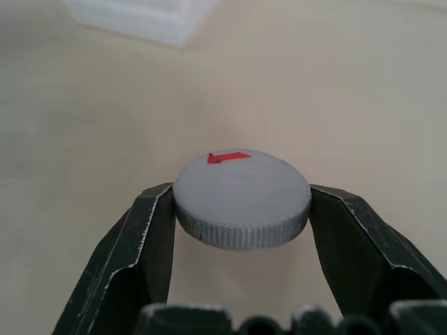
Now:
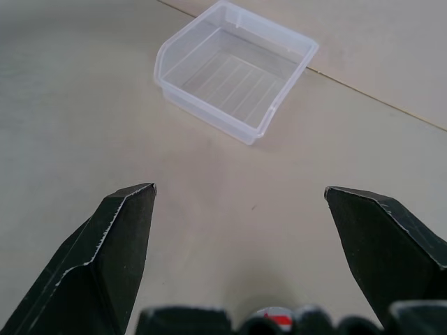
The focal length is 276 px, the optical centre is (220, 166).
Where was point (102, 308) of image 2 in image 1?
on the gripper
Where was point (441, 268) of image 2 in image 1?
on the gripper
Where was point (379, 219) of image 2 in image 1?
on the gripper
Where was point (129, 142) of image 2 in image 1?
[42, 78]
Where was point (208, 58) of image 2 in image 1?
out of view
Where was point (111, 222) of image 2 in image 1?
on the gripper
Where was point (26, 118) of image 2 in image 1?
out of view
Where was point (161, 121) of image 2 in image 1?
[81, 55]
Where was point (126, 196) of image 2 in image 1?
on the gripper
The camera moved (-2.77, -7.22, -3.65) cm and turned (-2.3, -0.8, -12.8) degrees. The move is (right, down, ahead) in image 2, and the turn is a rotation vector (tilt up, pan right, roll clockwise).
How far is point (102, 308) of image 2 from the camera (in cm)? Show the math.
Same point in image 1: it moves with the camera, so can't triangulate
Depth ≈ 6.3 cm
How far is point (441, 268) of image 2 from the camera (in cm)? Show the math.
Same point in image 1: it moves with the camera, so can't triangulate
Depth ≈ 5.6 cm
